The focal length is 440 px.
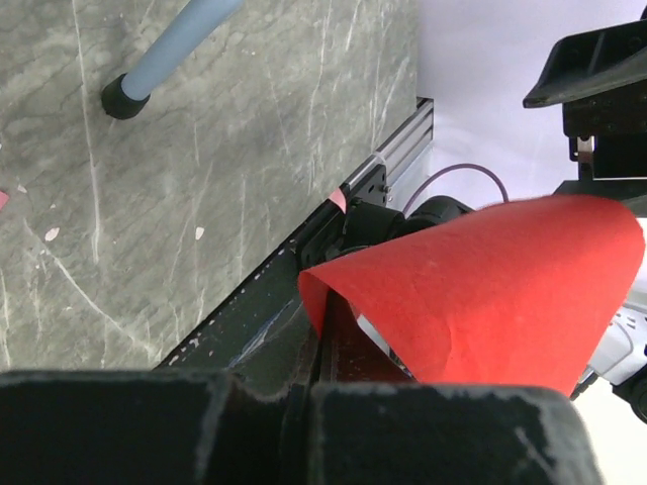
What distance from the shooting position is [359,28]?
0.451 metres

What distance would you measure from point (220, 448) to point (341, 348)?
56 mm

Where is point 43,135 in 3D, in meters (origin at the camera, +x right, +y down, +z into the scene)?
(-0.140, -0.053, 0.225)

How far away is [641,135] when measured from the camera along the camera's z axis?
0.828ft

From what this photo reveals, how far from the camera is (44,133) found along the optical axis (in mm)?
225

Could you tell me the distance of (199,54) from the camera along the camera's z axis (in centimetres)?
29.1

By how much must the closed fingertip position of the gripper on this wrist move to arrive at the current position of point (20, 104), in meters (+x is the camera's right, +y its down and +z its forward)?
(-0.145, -0.084, 0.063)

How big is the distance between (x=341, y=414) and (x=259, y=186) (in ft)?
1.171

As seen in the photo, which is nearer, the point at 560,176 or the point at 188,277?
the point at 188,277

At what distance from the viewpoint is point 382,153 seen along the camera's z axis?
581mm

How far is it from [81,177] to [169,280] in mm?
100

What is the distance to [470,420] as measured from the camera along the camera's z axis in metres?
0.032

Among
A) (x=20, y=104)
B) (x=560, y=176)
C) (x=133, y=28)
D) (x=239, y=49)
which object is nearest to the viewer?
(x=20, y=104)

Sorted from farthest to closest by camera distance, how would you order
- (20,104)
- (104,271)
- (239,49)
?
(239,49), (104,271), (20,104)

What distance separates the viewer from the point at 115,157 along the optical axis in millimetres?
261

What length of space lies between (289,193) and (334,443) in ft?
1.302

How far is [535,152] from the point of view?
640mm

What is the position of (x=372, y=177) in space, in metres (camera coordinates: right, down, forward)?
(0.063, -0.083, 0.554)

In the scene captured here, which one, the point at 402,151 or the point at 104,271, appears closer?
the point at 104,271

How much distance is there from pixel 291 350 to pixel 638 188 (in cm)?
24.6

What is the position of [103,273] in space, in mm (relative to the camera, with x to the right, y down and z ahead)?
(-135, 19, 274)

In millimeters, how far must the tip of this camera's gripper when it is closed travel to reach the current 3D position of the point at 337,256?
362

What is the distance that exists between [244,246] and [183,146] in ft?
0.363

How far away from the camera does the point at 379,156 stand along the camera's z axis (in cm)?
57.5

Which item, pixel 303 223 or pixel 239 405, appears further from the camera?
pixel 303 223

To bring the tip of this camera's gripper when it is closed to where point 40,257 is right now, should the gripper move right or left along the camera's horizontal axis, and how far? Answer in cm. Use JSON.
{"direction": "left", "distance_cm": 15.2}

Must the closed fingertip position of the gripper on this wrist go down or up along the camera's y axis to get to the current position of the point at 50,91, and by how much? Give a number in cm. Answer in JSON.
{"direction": "up", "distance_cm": 9.3}
